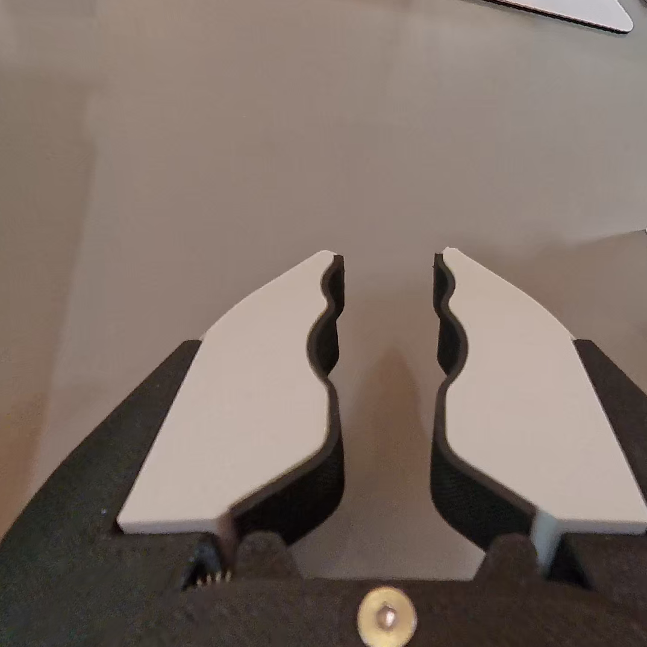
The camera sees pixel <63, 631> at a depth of 60 mm.
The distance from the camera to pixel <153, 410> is 85 mm.
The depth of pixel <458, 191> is 243 mm.
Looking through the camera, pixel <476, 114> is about 279 mm away.
